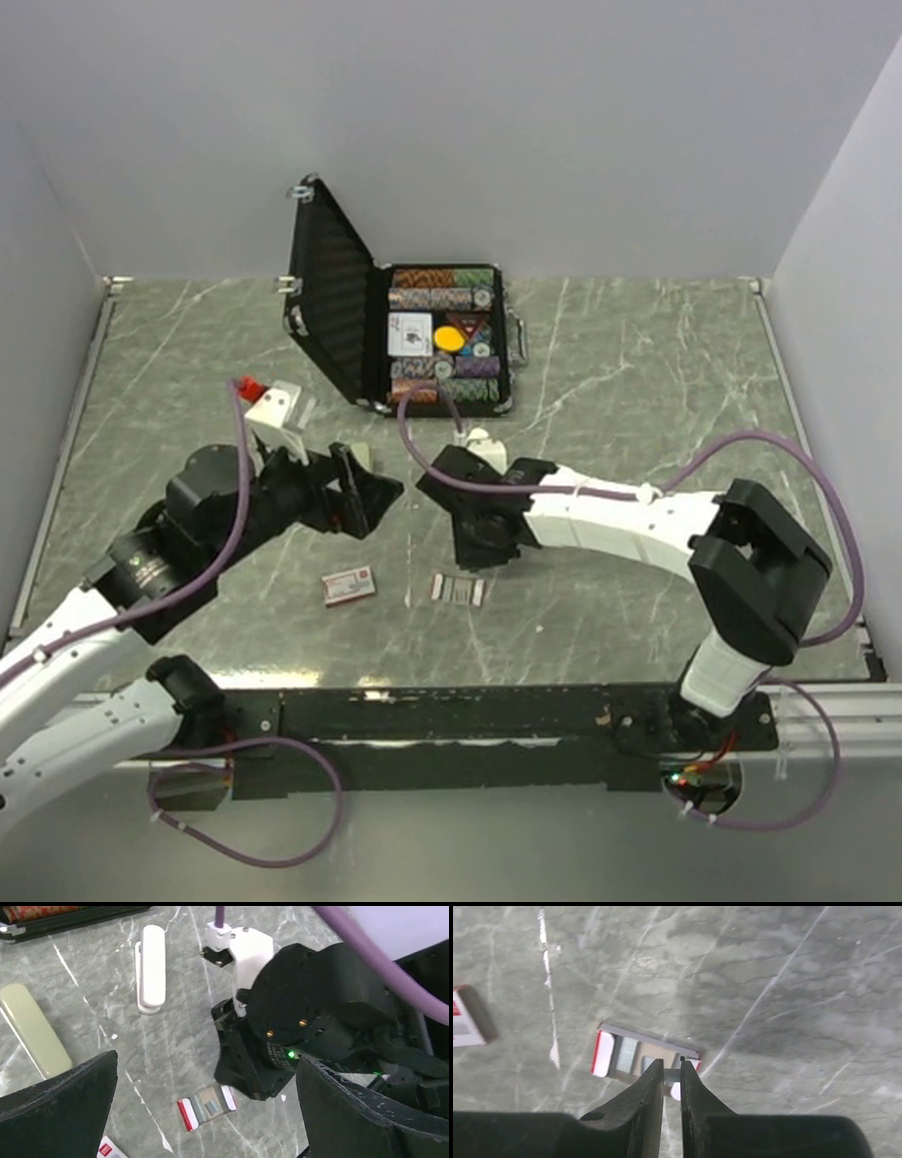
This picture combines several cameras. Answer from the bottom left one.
Q: Work out how far left or right the white stapler at [152, 978] is from the claw. In centimetres, please. A rough figure will do. Reply in plain English.
A: About 8 cm left.
Q: Work out how far left or right the pale green stapler at [35, 1029] is from the claw. In centimetres, please. A rough figure will do. Reply in plain English.
A: About 17 cm left.
Q: Question for the scene: gripper goes 30 cm ahead in its facing direction — is the white stapler at [152, 978] still beyond it? (Y/N)
A: N
Q: how far ahead along the gripper direction is the pale green stapler at [35, 1029]
In centimetres, please. A rough figure will do. Reply in plain English.
A: 11 cm forward.
